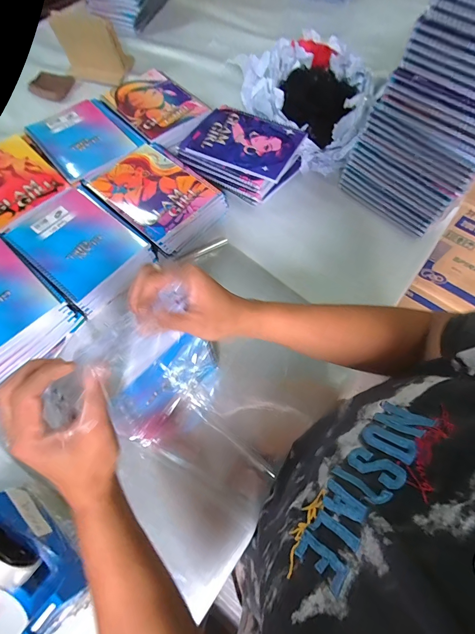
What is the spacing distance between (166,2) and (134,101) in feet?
1.727

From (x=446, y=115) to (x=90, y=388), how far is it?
22.47 inches

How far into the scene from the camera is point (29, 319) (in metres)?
0.469

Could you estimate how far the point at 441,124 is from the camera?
1.504ft

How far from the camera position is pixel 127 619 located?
23.0 cm

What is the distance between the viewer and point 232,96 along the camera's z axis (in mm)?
826

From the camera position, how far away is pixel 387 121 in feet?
1.675

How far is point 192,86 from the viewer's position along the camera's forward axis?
0.906 metres

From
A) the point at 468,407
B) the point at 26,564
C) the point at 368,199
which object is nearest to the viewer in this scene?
the point at 468,407

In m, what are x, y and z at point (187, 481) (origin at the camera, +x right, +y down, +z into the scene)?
(-0.070, 0.229, 0.437)

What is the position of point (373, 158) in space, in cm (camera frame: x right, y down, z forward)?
(24.7, -28.8, 57.2)

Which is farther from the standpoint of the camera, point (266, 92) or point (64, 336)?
point (266, 92)

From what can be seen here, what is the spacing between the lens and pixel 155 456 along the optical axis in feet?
1.482

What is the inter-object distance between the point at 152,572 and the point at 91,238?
18.23 inches

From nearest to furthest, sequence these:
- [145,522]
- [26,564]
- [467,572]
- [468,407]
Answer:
[467,572]
[468,407]
[26,564]
[145,522]

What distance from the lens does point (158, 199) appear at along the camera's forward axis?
1.838 ft

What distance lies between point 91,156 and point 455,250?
86.0cm

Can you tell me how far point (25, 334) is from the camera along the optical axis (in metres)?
0.469

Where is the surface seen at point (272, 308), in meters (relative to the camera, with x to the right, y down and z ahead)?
(0.036, -0.009, 0.321)

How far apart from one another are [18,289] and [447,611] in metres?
0.581

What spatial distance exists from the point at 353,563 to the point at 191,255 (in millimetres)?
496

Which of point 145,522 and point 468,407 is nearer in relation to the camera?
point 468,407

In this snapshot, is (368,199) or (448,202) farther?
(368,199)
